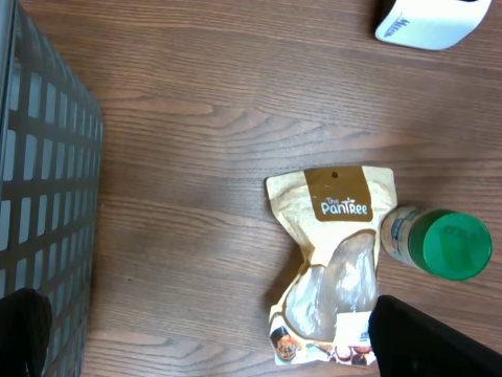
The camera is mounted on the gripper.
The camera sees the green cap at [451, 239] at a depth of 32.0 centimetres.
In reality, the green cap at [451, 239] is 7.4 centimetres wide.
